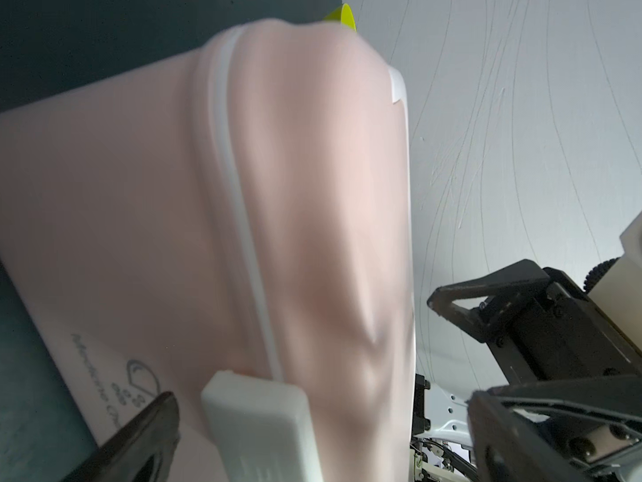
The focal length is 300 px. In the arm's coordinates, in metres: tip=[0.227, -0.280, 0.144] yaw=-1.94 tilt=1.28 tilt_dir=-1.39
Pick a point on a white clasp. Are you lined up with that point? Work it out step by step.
White clasp: at (264, 412)
Where the gripper would land if lowered vertically: (123, 376)
Offset right in the picture ≈ -0.014 m (measured parallel to the ground, though from here the point appears right of the landing spot)
Offset up in the picture ≈ 0.004 m
Picture right, in the arm's axes = (cos(yaw), sin(yaw)) = (cos(-1.94), sin(-1.94)) = (-0.361, -0.933)
Picture up, in the arm's axes = (-sin(yaw), cos(yaw)) = (0.933, -0.361)
Move = offset right × picture right + offset up × picture up = -0.014 × (-0.361, -0.933) + 0.004 × (0.933, -0.361) = (0.009, 0.012) m
Goal = tip + move = (0.227, -0.280) + (0.009, 0.012) = (0.236, -0.268) m
Length of the move = √(0.009² + 0.012²) = 0.015 m
Lined up (within 0.02 m)? 0.015 < 0.02, so yes
